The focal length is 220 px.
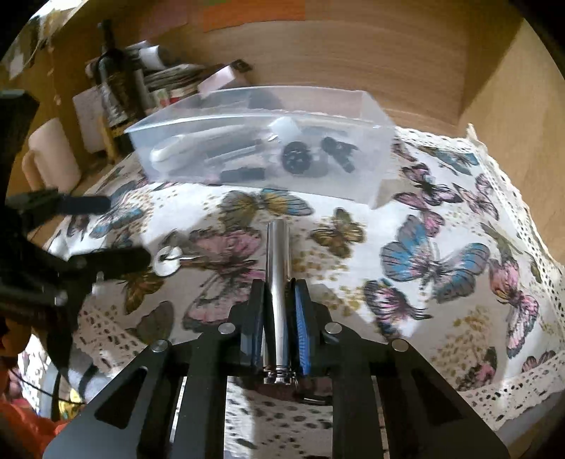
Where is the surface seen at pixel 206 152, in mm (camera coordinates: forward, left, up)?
(185, 65, 75)

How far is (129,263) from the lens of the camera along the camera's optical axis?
0.11 meters

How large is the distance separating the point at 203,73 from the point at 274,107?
15.5cm

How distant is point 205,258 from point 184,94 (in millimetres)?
327

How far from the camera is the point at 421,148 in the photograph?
268 millimetres

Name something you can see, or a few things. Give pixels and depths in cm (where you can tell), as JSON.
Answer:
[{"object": "white mug", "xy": [53, 155]}, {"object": "clear plastic box", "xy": [268, 152]}, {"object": "shiny metal cylinder", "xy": [278, 268], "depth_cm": 12.1}, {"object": "dark bottle", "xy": [113, 85]}]

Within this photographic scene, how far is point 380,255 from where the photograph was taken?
14.2 centimetres

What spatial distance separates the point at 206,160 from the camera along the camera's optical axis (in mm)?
192

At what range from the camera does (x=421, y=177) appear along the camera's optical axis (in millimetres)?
208

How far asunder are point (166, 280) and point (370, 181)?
17.4cm

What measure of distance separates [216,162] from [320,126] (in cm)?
10.1

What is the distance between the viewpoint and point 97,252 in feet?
0.29

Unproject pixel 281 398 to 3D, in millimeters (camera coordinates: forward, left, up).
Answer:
(84, -2, -80)

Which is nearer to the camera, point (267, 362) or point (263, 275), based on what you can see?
point (267, 362)

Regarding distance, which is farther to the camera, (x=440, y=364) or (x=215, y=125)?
(x=215, y=125)

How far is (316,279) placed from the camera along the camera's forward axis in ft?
0.44

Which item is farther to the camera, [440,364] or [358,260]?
[358,260]

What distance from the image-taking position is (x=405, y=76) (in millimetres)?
269
